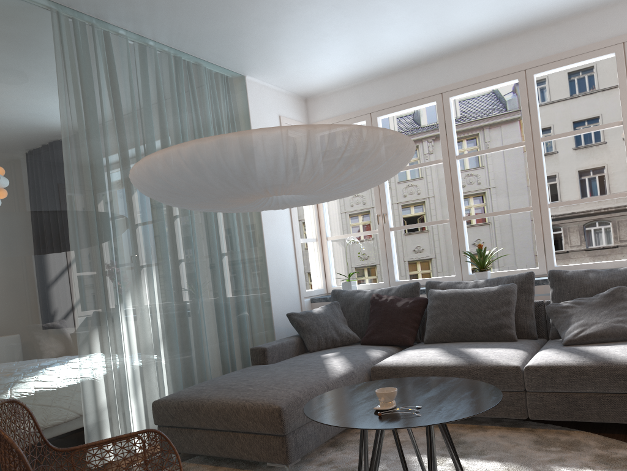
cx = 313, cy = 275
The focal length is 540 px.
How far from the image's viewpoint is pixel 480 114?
190 feet

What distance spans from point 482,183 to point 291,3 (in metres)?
58.6

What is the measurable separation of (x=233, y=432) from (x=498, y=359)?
1596 mm

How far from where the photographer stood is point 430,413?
6.79ft

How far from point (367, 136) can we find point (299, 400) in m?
1.42

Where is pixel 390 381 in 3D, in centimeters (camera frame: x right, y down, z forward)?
(39, 53, 272)

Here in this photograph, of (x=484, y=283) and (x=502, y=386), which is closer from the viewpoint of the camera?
(x=502, y=386)

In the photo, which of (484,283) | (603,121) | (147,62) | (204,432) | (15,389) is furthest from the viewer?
(603,121)

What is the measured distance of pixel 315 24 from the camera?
12.5 feet

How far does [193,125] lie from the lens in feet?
13.2

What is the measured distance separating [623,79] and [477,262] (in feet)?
5.56

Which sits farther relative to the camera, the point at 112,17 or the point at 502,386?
the point at 112,17

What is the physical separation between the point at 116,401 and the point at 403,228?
9.56 feet

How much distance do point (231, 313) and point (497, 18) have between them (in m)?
3.00

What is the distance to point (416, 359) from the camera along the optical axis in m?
3.50

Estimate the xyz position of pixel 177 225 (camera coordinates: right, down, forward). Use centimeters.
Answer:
(-96, -35, 381)

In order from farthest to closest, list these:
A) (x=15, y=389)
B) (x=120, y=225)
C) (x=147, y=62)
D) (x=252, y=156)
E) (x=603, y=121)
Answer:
(x=603, y=121) > (x=147, y=62) > (x=120, y=225) > (x=15, y=389) > (x=252, y=156)

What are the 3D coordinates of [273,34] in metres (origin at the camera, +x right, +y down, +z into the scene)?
(-0.29, -1.74, 3.90)

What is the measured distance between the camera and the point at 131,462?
7.73 ft

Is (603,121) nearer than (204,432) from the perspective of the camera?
No

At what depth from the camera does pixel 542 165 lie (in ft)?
14.2

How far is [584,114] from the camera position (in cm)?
5273

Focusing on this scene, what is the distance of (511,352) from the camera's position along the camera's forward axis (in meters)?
3.34
